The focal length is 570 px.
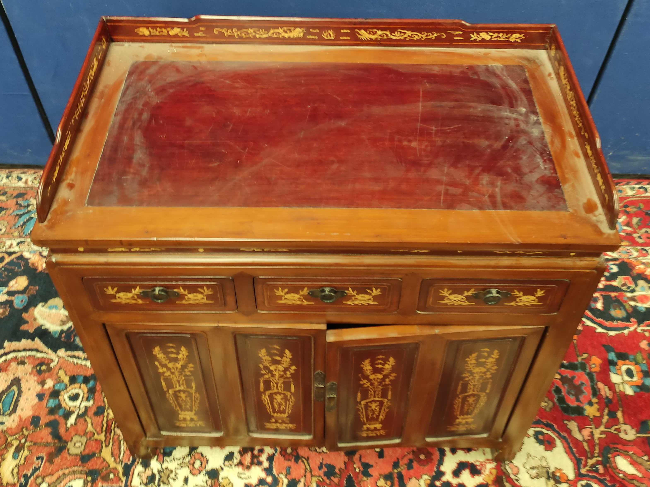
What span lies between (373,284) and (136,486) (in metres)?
0.92

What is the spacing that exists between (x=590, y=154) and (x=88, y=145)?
39.2 inches

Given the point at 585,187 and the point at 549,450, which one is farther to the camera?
the point at 549,450

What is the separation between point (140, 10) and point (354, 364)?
1161 millimetres

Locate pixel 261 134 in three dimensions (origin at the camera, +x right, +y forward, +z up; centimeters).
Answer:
(-13, 119, 23)

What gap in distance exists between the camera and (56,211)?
40.5 inches

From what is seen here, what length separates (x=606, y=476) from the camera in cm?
151

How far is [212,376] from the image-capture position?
1.30 meters

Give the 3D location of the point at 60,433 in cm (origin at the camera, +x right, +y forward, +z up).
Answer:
(-74, 159, -53)

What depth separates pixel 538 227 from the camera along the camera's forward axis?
1015mm

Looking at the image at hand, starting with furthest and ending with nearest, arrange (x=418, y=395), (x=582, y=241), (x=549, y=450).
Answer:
(x=549, y=450) > (x=418, y=395) > (x=582, y=241)

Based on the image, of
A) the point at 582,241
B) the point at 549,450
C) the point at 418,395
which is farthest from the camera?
the point at 549,450

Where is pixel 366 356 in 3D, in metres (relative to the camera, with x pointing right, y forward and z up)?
(0.09, 1.23, -0.25)

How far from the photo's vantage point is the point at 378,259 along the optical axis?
3.39ft

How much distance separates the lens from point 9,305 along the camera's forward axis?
72.8 inches

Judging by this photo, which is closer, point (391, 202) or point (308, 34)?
point (391, 202)

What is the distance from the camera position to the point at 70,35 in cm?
171

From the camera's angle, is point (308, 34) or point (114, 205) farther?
point (308, 34)

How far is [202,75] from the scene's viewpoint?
1.31m

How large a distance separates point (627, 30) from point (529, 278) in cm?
107

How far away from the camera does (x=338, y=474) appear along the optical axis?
1537 mm

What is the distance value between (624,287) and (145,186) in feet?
5.26

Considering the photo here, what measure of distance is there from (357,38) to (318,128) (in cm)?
32
